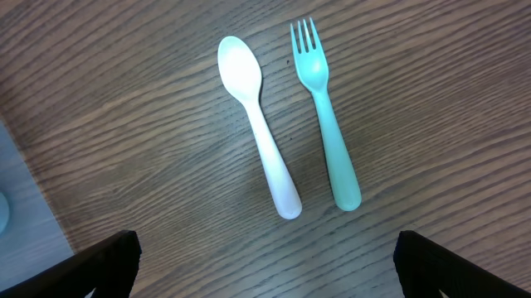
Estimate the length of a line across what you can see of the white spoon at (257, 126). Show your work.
Actual span ≈ 15.9 cm
Opposite edges: (228, 37), (289, 219)
Apparent span = sqrt((289 - 228)^2 + (219 - 37)^2) = 192 px
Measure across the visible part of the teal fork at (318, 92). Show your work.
Actual span ≈ 16.3 cm
Opposite edges: (298, 22), (352, 209)
Apparent span = sqrt((352 - 298)^2 + (209 - 22)^2) = 195 px
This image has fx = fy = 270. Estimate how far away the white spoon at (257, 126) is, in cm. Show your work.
Depth = focal length * actual span / apparent span = 270 * 15.9 / 192 = 22.4 cm
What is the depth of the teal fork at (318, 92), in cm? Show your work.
Depth = focal length * actual span / apparent span = 270 * 16.3 / 195 = 22.6 cm
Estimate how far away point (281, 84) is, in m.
0.226
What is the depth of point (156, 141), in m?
0.240
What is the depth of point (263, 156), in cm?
22.7
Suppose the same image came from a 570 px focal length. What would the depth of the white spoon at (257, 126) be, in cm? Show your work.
Depth = focal length * actual span / apparent span = 570 * 15.9 / 192 = 47.2 cm
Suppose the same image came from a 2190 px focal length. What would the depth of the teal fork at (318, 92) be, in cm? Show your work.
Depth = focal length * actual span / apparent span = 2190 * 16.3 / 195 = 183.1 cm
